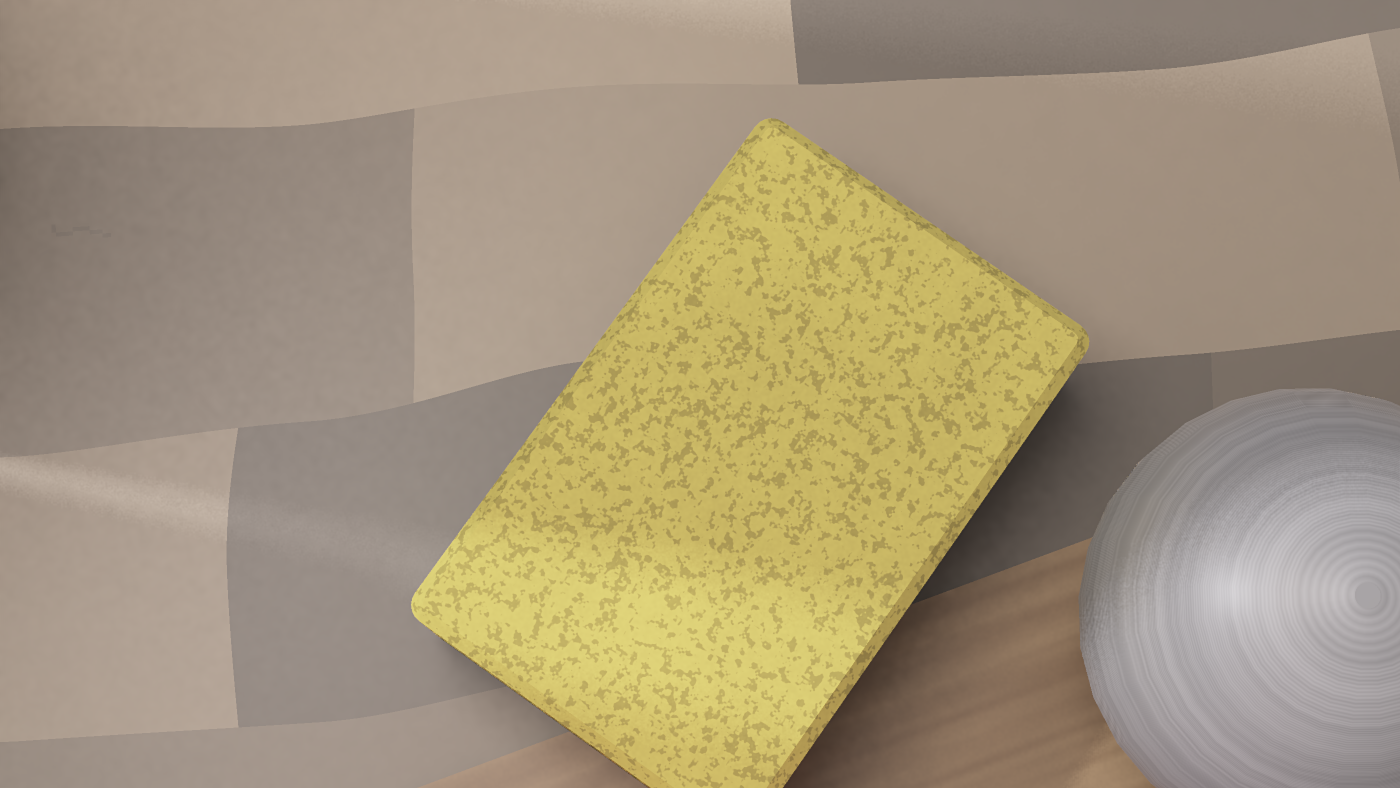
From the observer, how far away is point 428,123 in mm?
456

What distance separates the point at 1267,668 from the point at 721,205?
0.110m

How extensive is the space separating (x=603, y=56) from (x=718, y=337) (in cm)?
7.2

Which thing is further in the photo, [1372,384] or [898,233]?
[1372,384]

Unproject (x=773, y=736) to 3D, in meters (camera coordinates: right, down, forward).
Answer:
(0.011, 0.052, 0.398)

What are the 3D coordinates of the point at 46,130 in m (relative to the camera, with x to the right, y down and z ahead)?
(-0.112, -0.045, 0.455)

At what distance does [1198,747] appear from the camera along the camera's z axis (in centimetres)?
38.2

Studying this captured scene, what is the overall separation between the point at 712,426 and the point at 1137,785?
0.316ft

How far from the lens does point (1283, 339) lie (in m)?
0.449

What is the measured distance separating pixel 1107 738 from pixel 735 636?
0.243 ft

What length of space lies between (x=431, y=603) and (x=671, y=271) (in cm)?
6.3

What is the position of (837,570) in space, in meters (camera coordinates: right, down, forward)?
(0.021, 0.027, 0.402)

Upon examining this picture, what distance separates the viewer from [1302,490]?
377mm

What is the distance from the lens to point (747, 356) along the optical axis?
40.8 centimetres

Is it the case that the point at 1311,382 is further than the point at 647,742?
Yes

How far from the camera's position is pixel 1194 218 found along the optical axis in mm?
453

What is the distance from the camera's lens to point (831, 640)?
401mm

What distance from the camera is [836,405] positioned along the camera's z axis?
1.334 feet

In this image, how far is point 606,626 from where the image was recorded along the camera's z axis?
1.315ft

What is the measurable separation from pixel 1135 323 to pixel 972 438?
5.7 centimetres
